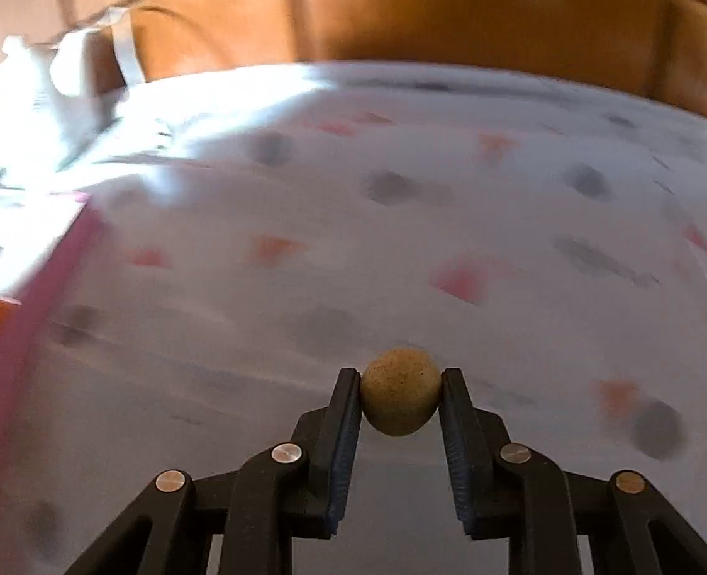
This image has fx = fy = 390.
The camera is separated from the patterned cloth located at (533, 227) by 21 centimeters.
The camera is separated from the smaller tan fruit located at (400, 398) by 11 centimeters.
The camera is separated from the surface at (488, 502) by 6 centimeters.
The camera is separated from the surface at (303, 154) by 26 centimeters.
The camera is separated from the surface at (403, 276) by 19 centimeters.
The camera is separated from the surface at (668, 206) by 21 centimeters.
